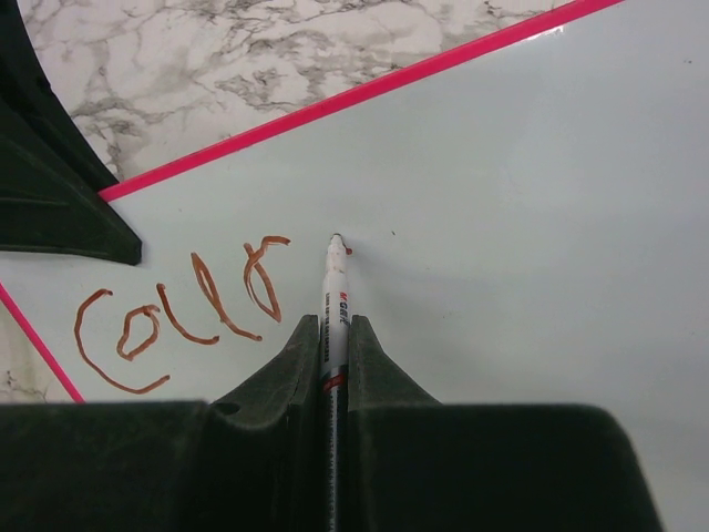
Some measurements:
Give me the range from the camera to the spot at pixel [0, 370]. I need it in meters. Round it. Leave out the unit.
0.43

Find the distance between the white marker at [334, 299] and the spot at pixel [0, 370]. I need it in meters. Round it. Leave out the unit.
0.46

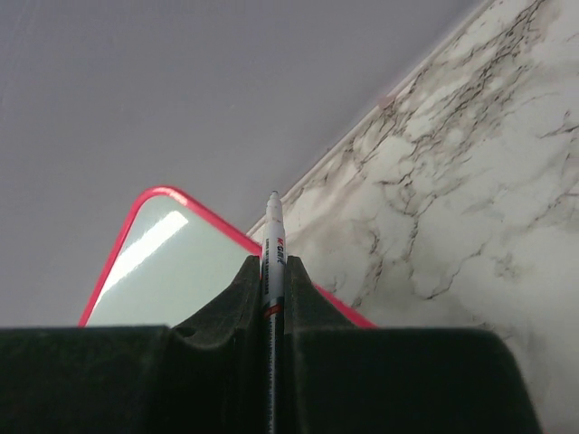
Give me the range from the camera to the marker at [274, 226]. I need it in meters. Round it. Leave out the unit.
0.15

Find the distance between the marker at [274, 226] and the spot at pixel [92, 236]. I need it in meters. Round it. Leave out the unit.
0.27

